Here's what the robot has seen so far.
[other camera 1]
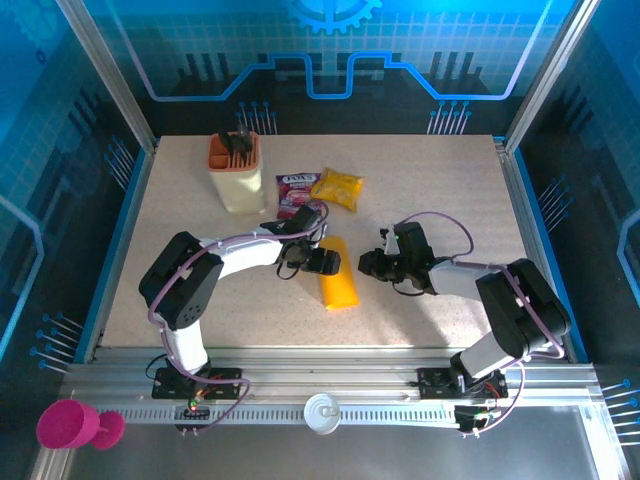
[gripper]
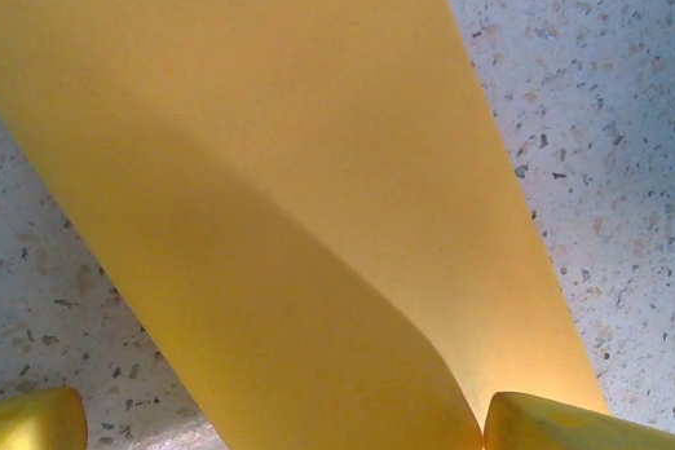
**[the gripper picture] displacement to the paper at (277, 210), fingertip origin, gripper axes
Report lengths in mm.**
Left: 1 mm / up: 34 mm / forward: 18 mm

